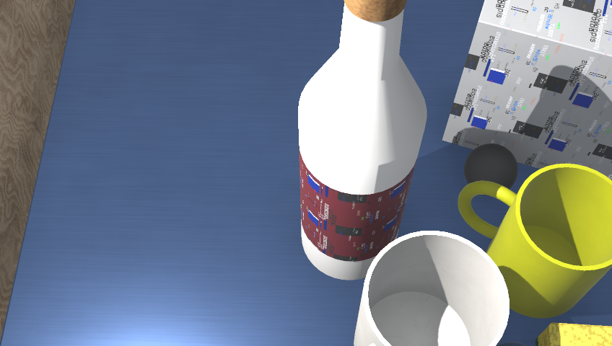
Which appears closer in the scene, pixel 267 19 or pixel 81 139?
pixel 81 139

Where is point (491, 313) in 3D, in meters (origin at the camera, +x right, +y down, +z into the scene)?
(0.123, 0.093, 0.494)

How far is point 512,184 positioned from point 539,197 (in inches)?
1.72

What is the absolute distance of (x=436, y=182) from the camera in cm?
62.8

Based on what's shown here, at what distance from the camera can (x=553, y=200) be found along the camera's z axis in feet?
1.843

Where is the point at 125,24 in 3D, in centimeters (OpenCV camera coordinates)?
(-17.2, -14.1, 70.9)

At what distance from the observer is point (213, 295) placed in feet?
1.907

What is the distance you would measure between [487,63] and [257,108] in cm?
21.5

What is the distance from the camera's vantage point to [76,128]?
655mm

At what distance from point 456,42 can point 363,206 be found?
28.9cm

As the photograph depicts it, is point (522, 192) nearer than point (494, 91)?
Yes

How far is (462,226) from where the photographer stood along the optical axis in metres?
0.608

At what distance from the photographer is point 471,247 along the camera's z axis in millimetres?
478

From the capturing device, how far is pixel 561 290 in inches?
20.34

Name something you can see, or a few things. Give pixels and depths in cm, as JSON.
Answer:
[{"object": "mug", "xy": [557, 227], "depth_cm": 59.4}]

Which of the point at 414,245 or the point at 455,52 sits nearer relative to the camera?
the point at 414,245

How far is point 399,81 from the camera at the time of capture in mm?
399

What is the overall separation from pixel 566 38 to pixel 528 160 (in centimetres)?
15.1
